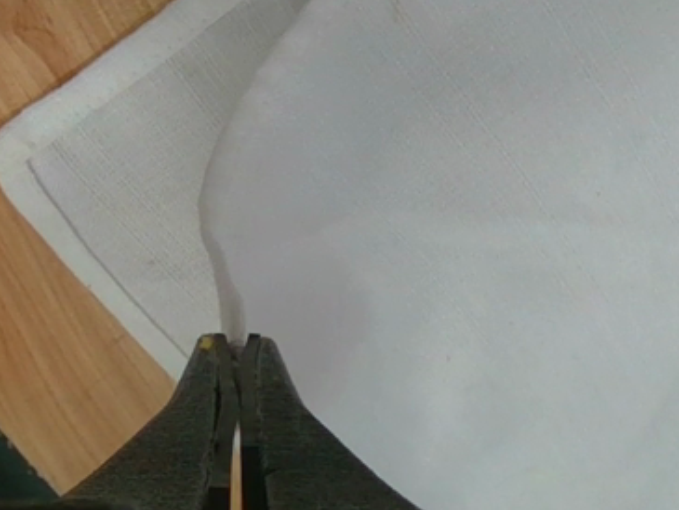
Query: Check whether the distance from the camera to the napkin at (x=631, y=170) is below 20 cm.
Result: No
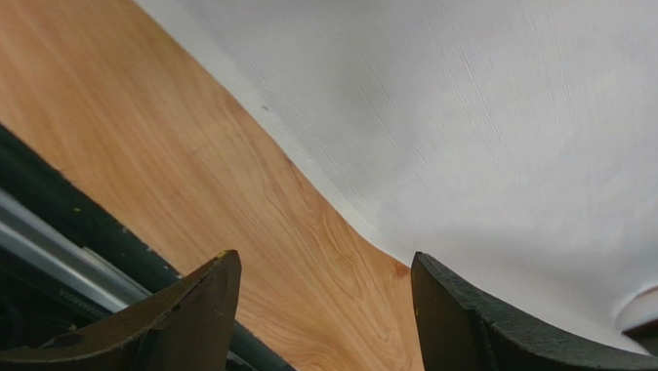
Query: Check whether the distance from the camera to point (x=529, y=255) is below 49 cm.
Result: Yes
